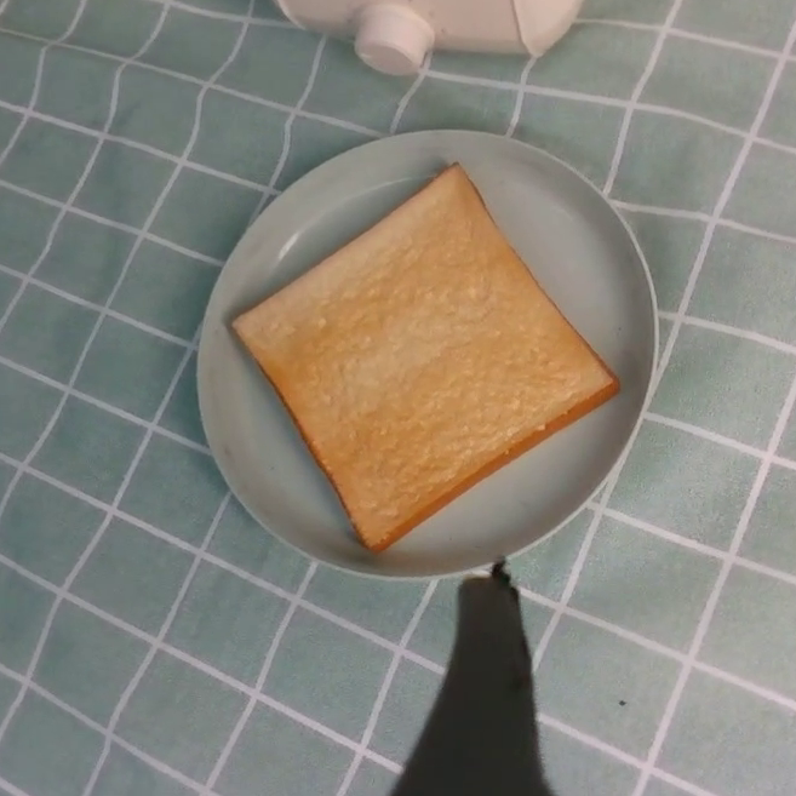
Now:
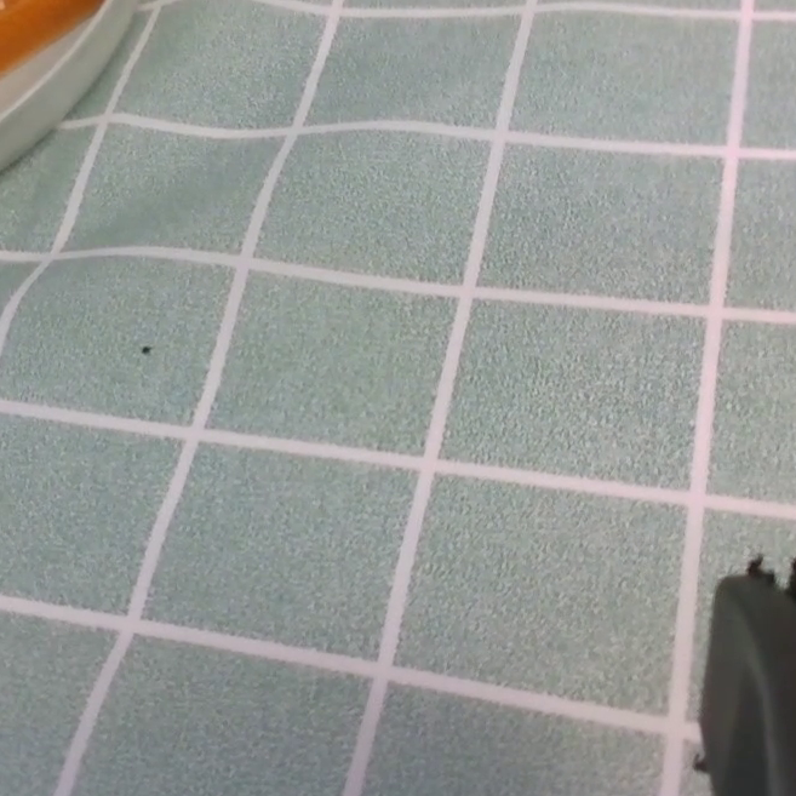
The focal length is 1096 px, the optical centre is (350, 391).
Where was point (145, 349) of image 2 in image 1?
[621, 702]
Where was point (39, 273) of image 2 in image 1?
[555, 623]
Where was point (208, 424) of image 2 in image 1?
[656, 764]
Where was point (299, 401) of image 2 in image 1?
[715, 767]
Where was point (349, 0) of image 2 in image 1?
[778, 453]
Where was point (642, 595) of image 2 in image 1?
out of view
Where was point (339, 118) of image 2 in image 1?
[762, 559]
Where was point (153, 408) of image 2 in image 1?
[623, 742]
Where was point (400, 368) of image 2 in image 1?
[780, 764]
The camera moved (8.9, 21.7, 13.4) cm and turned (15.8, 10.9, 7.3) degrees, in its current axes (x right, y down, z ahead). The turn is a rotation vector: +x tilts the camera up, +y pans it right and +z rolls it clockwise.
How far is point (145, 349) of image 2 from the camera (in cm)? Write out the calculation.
Same point in image 1: (621, 702)
Lens distortion: small
Without the rotation = (621, 702) rotated by (-15.8, -10.9, -7.3) degrees = (487, 1019)
Parallax in y = 1019 - 349 = 670 px
Pixels from centre = 1019 - 391 = 628 px
Depth = (focal length * move down - pixels from centre * move ahead) / parallax = (1096 * 21.7 - 628 * 13.4) / 670 = (23783.2 - 8415.2) / 670 = 15368 / 670 = 22.9 cm
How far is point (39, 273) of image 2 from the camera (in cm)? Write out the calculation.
Same point in image 1: (555, 623)
Lens distortion: small
Without the rotation = (555, 623) rotated by (-15.8, -10.9, -7.3) degrees = (403, 941)
Parallax in y = 941 - 273 = 668 px
Pixels from centre = 941 - 391 = 550 px
Depth = (focal length * move down - pixels from centre * move ahead) / parallax = (1096 * 21.7 - 550 * 13.4) / 668 = (23783.2 - 7370) / 668 = 16413.2 / 668 = 24.6 cm
